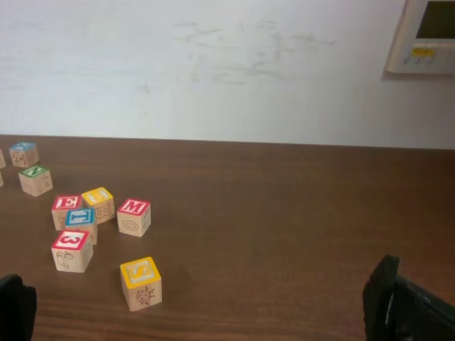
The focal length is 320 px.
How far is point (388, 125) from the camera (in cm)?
59.4
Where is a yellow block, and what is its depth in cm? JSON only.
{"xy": [140, 272], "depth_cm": 28.7}
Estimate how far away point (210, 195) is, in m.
0.457
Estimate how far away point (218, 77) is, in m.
0.566
